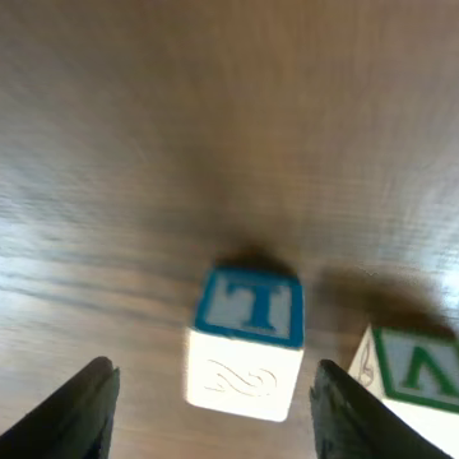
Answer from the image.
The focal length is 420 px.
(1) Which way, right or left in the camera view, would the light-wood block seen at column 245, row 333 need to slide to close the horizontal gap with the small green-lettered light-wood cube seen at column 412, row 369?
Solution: Right.
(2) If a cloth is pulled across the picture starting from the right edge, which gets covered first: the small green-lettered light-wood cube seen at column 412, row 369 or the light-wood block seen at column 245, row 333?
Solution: The small green-lettered light-wood cube.
